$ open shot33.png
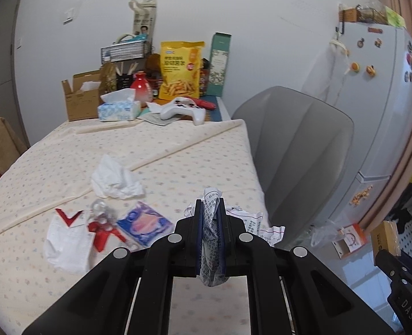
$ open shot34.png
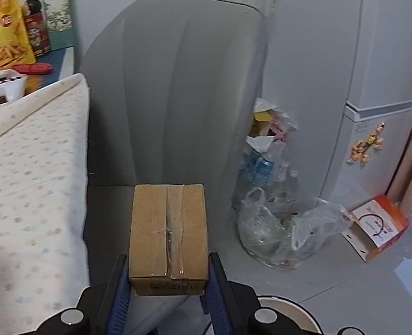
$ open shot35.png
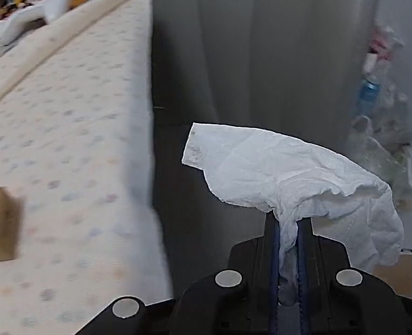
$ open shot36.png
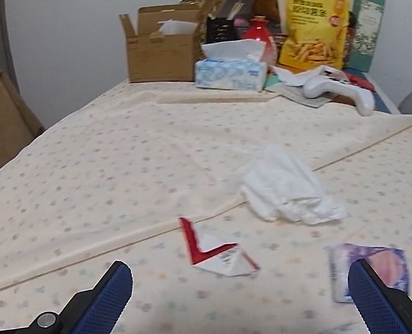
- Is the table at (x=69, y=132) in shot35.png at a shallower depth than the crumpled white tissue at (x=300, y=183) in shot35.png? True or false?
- false
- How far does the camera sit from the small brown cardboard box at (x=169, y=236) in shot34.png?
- 0.12 m
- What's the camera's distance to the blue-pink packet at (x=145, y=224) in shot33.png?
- 0.22 m
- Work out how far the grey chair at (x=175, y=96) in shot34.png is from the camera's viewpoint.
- 0.58 m
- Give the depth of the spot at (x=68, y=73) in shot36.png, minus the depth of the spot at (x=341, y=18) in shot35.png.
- 0.97 m
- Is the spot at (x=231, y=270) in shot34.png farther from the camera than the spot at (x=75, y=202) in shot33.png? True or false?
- true
